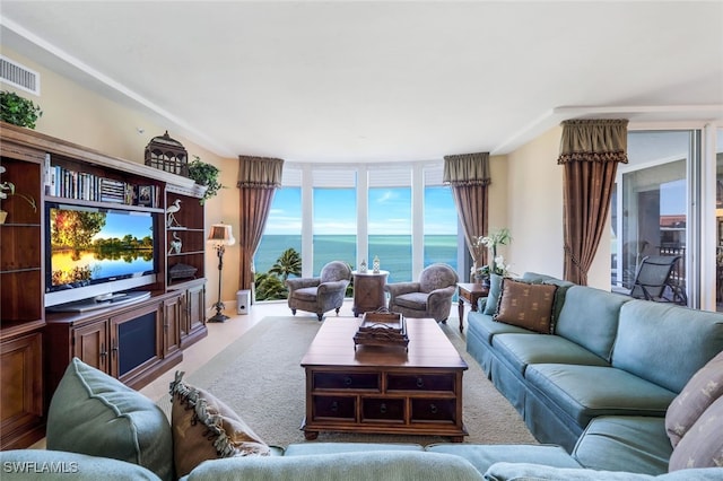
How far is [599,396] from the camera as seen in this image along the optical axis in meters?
1.67

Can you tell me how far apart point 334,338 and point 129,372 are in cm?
178

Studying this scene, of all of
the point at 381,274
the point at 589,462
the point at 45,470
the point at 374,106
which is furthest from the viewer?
the point at 381,274

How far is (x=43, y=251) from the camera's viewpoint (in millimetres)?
2160

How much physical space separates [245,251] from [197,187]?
179cm

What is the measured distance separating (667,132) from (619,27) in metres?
2.60

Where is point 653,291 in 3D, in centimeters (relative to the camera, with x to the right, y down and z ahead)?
(342, 60, 376)

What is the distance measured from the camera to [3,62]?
2172 millimetres

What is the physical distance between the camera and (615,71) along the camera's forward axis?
105 inches

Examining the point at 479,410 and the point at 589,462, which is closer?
the point at 589,462

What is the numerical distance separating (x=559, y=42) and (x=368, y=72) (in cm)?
139

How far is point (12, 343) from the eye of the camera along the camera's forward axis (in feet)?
6.40

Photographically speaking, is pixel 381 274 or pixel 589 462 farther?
pixel 381 274

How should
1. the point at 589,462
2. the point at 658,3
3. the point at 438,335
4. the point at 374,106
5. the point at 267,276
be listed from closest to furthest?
the point at 589,462
the point at 658,3
the point at 438,335
the point at 374,106
the point at 267,276

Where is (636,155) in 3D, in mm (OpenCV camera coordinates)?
(3297, -1022, 3848)

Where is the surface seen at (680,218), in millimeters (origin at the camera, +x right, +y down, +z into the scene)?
(3770, -260, 3793)

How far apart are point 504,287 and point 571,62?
1.98 meters

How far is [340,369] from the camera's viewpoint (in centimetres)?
212

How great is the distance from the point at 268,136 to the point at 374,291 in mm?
2755

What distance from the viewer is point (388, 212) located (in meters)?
6.05

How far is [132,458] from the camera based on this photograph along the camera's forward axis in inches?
27.7

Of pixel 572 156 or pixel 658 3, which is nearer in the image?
pixel 658 3

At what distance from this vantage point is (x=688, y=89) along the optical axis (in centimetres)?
304
